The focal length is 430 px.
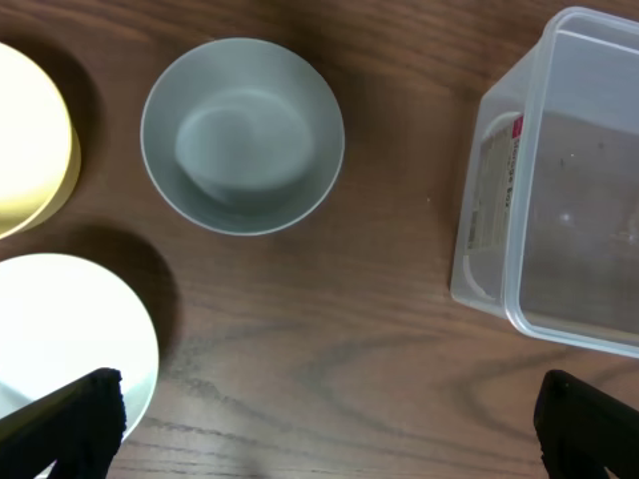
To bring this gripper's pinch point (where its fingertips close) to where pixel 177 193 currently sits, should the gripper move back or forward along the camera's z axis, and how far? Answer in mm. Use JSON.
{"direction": "forward", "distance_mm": 172}

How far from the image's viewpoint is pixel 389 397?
0.305 meters

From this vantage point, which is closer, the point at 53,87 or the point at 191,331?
the point at 53,87

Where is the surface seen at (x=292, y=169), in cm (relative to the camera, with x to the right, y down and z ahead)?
(-1.9, -4.9, 30.5)

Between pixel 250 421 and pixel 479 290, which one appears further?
pixel 250 421

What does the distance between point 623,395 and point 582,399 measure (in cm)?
33.0

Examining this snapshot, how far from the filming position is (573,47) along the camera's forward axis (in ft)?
0.847

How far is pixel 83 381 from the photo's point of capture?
8.5 centimetres

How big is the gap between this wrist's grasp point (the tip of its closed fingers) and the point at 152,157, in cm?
20.6

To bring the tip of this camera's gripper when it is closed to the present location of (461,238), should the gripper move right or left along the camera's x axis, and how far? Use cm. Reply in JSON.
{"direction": "right", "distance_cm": 10.1}

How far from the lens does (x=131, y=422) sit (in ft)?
0.810

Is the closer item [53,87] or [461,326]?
[53,87]

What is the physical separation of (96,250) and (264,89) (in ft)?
0.511

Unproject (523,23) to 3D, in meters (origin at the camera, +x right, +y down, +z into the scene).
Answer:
(0.163, -0.173, 0.341)

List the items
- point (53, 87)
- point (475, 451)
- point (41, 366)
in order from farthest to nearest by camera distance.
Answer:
point (475, 451)
point (41, 366)
point (53, 87)

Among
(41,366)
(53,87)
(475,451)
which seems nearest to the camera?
(53,87)

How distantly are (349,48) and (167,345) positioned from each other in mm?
247

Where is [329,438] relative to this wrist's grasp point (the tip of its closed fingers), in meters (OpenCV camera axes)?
(0.007, 0.104, 0.202)

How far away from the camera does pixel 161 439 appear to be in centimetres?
28.2

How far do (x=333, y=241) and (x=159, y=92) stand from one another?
0.481 feet

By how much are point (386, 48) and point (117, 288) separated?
250mm

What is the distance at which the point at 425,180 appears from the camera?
1.051 feet

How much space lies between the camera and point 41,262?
9.51 inches

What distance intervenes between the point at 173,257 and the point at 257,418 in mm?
123

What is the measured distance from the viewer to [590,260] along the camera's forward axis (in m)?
0.334

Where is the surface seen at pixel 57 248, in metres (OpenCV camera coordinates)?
(-0.170, 0.006, 0.281)

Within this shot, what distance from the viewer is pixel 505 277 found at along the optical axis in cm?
21.9
